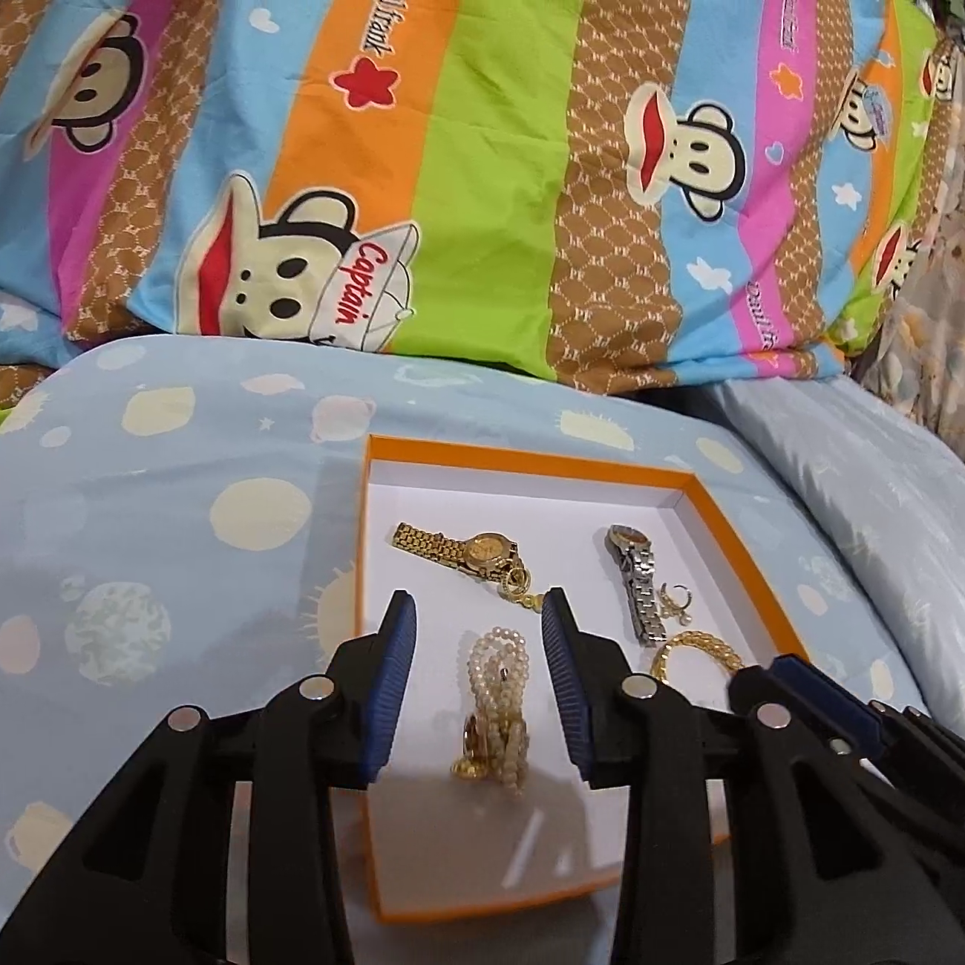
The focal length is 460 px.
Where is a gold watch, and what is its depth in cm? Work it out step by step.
Position in the image: (491, 557)
Edges: (466, 574), (485, 533)
Span in the image = sqrt((485 - 466)^2 + (574 - 533)^2) = 45 px
Physical span ≈ 2.2 cm
Depth = focal length * physical span / span in the image = 460 * 2.2 / 45 = 22.5 cm
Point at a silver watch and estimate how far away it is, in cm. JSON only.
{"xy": [631, 548], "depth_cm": 23.6}
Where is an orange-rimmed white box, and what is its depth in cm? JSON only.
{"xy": [453, 849], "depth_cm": 11.5}
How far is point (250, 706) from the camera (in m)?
0.136
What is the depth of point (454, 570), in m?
0.210
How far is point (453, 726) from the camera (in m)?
0.152
